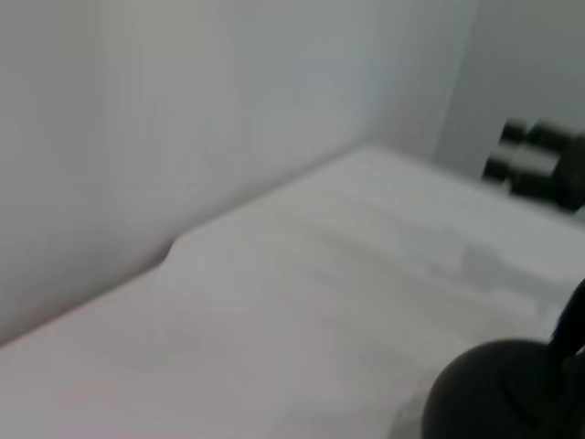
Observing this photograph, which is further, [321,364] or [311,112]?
[311,112]

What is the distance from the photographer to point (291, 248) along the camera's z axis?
59.3cm

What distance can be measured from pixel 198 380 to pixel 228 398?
2.8cm

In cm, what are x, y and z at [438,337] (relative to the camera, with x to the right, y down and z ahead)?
(12.9, 9.8, 47.7)

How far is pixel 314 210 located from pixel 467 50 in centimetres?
56.1

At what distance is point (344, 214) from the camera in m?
0.677

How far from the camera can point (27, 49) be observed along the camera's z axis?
35.0 centimetres

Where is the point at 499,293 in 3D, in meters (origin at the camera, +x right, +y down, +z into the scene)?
(0.208, 0.070, 0.549)

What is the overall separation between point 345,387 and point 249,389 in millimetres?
71

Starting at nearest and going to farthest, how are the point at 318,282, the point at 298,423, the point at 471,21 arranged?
the point at 298,423
the point at 318,282
the point at 471,21

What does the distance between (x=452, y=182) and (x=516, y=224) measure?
0.129 metres

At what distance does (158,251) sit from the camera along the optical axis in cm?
55.9

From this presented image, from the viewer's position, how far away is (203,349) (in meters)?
0.442

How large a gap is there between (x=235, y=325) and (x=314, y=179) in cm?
32.1

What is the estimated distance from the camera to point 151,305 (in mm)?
485

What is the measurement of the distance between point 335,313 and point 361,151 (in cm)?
41.8

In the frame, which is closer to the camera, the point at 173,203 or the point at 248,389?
the point at 248,389

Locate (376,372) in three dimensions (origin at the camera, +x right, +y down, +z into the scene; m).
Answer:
(0.069, 0.116, 0.431)

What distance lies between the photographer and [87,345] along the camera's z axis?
432 mm

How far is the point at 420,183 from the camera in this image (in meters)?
0.786

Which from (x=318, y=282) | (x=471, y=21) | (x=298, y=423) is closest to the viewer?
(x=298, y=423)

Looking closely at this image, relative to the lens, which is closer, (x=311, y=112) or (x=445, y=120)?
(x=311, y=112)

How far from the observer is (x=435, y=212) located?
70.5 cm
